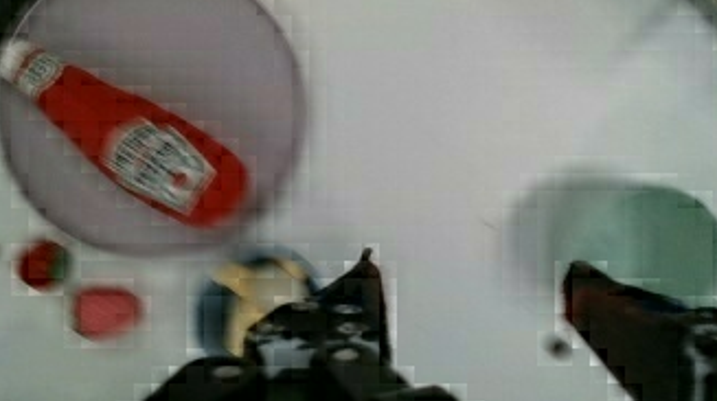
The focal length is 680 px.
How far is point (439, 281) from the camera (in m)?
0.58
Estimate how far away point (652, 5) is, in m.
0.58
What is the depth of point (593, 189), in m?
0.59
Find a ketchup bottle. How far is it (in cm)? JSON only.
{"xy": [156, 156], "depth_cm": 52.3}
